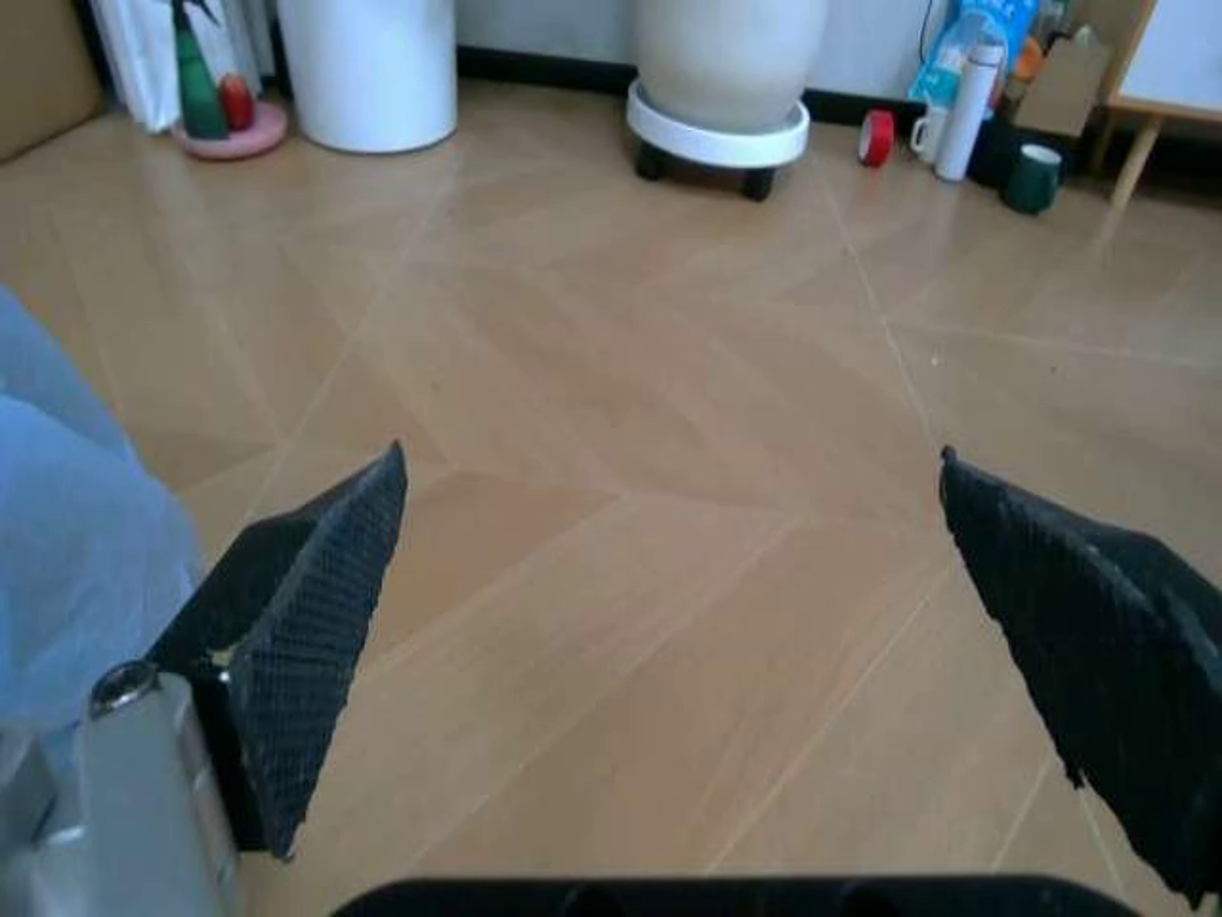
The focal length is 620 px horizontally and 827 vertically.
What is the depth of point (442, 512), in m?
0.676
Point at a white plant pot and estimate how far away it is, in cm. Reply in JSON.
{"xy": [722, 65], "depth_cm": 113.5}
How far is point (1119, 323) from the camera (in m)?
1.092
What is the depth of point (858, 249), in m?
1.188
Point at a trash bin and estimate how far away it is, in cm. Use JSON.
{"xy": [371, 62], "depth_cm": 118.4}
